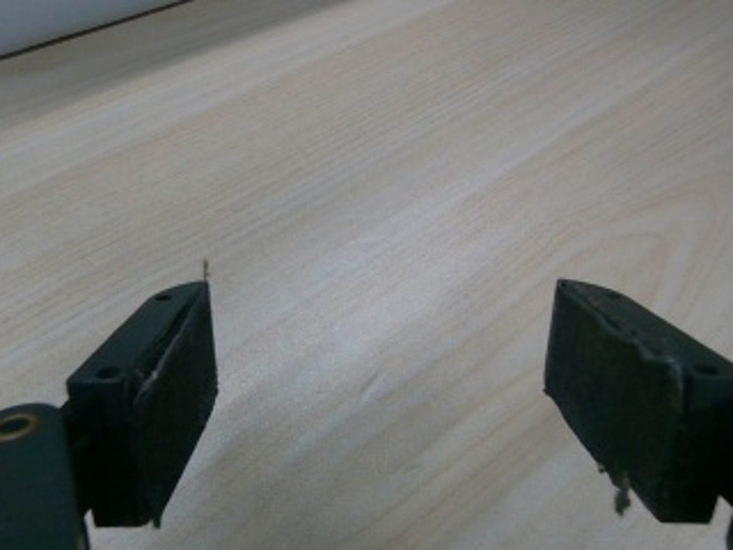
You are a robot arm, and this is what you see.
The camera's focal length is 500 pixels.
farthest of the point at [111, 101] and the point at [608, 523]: The point at [111, 101].
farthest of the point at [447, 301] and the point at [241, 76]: The point at [241, 76].
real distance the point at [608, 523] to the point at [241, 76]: 17.7 cm.
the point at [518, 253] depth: 15.5 cm.
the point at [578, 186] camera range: 17.2 cm.
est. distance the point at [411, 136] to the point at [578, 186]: 5.9 cm.
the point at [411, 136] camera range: 17.4 cm.
